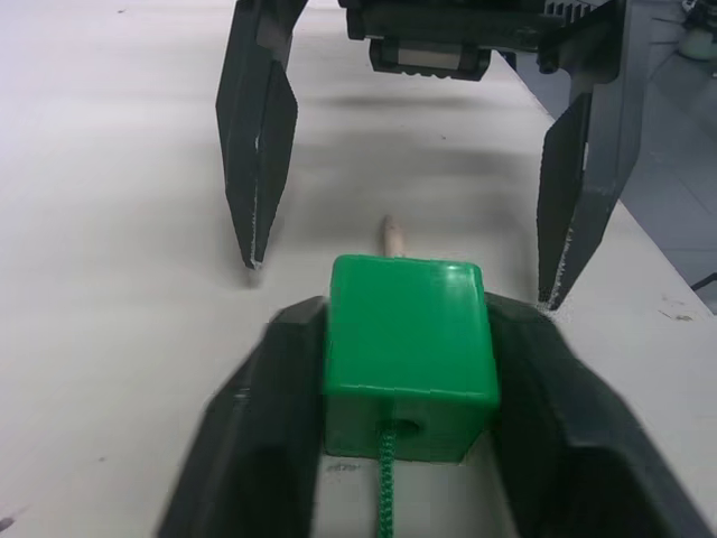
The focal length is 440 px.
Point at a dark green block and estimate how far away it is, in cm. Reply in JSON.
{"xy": [408, 337], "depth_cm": 7.6}
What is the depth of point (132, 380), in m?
0.097
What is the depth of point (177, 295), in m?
0.111
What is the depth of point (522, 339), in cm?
7.4
